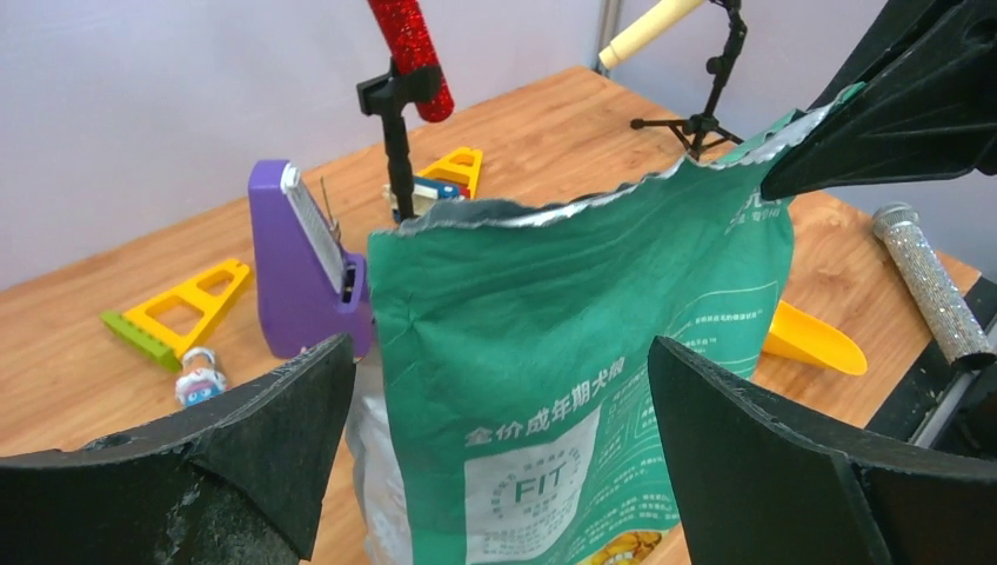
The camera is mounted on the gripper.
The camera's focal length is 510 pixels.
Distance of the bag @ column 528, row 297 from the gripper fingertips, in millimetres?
28 mm

